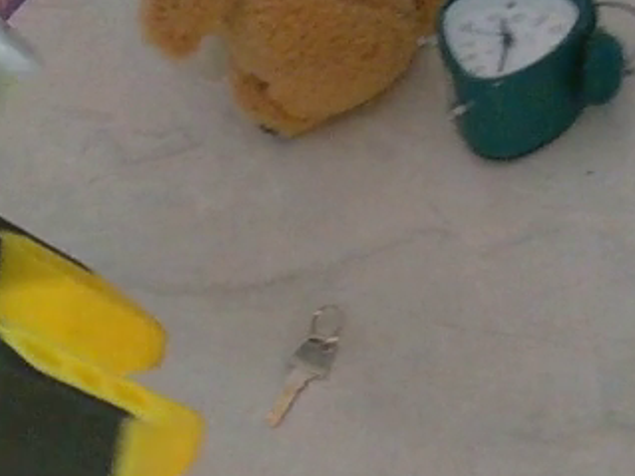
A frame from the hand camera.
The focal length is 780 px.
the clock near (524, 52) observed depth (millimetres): 401
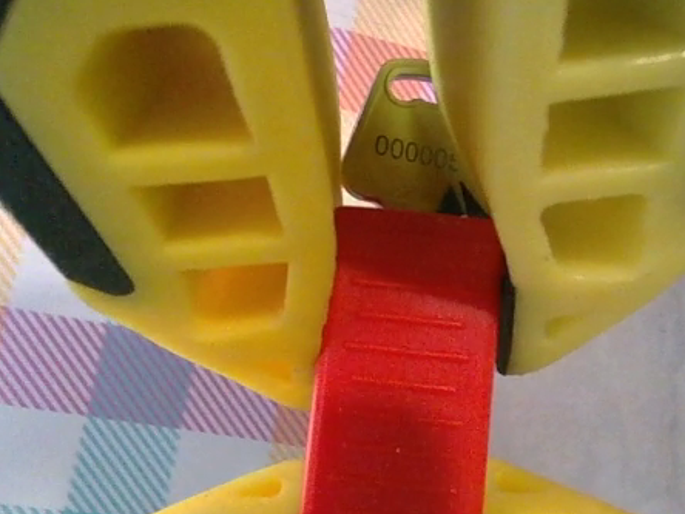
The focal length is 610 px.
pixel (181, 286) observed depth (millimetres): 57
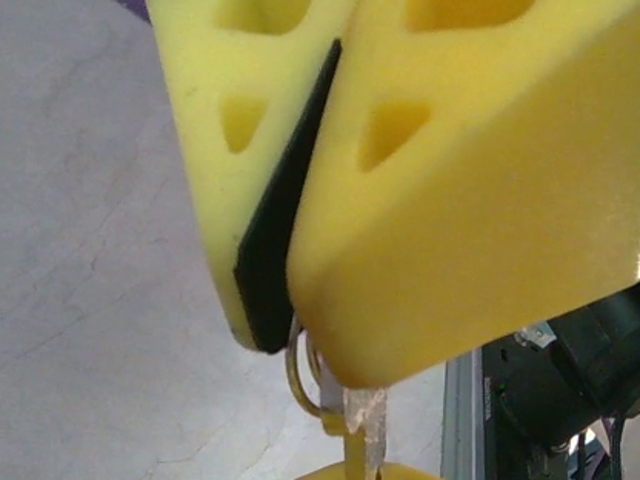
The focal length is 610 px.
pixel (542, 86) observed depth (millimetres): 42
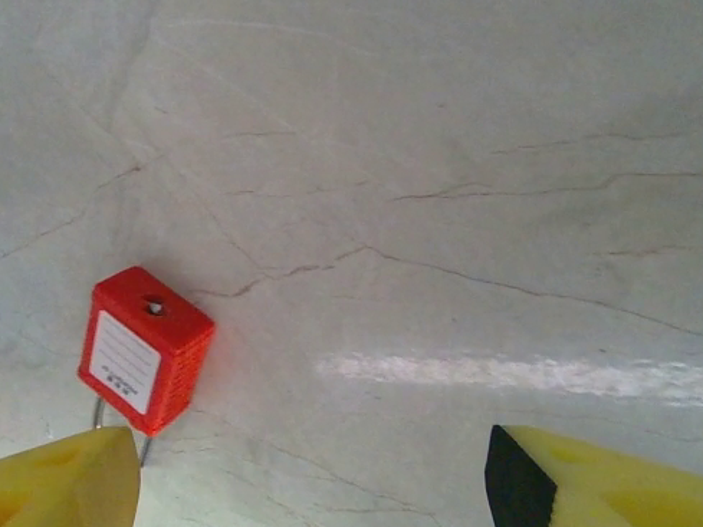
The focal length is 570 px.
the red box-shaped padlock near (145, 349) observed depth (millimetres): 177
